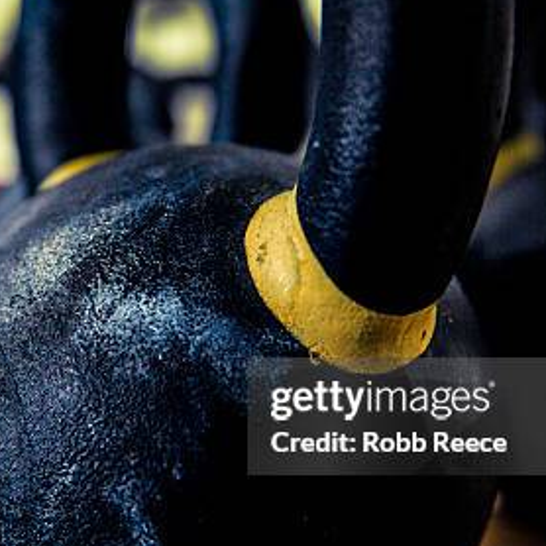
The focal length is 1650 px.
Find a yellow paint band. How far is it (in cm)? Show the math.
Pixel: (325, 299)
Edges: (248, 230), (401, 366)
Apparent span = √((401 − 248)² + (366 − 230)²) = 205 px
Real span ≈ 6.3 cm
Depth = focal length × real span / apparent span = 1650 × 6.3 / 205 = 50.7 cm
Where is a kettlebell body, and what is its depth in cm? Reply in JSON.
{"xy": [160, 448], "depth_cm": 50.8}
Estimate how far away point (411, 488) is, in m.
0.52
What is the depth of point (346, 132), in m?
0.49
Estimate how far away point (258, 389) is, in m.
0.51
